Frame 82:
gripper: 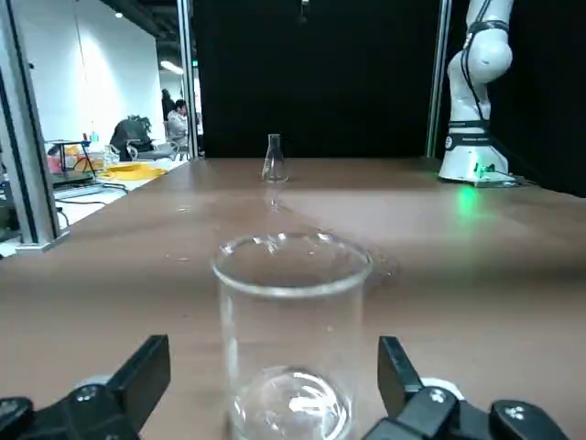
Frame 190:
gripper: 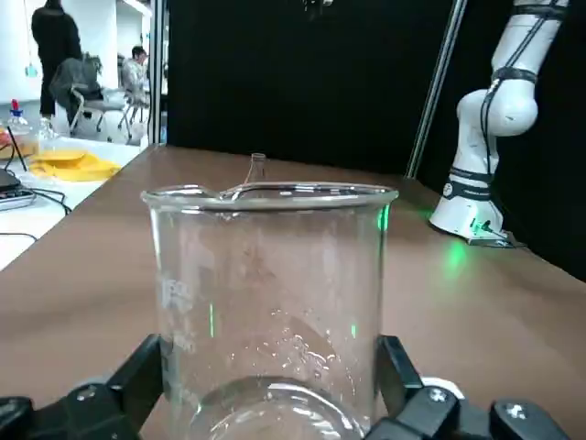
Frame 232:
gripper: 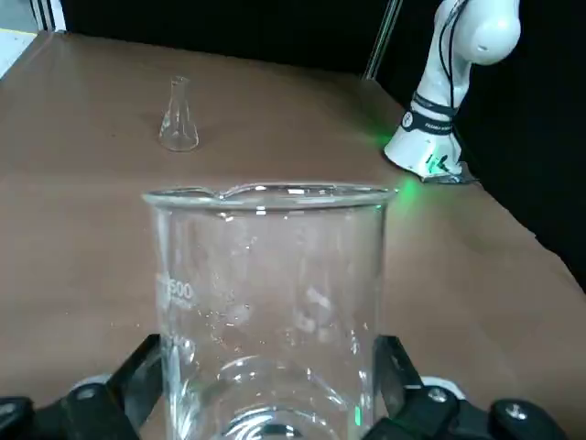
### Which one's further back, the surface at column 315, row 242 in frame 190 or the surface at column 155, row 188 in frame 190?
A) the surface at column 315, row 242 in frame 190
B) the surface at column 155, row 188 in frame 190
B

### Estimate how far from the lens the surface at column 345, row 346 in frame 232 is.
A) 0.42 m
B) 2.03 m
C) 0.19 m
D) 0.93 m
C

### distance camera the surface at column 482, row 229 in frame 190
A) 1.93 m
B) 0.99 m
B

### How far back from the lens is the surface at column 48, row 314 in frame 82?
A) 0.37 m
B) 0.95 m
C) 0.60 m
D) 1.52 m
A

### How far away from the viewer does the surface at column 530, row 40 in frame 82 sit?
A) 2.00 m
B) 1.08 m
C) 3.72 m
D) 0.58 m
B

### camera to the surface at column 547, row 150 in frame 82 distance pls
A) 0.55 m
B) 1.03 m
B

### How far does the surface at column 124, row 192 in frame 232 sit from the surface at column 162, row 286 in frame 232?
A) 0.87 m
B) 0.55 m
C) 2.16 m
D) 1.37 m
B

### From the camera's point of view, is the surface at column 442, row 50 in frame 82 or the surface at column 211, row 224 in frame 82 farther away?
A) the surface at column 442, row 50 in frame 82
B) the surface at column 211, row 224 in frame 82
A

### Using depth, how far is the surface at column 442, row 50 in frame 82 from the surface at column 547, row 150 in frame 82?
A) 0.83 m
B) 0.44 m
A

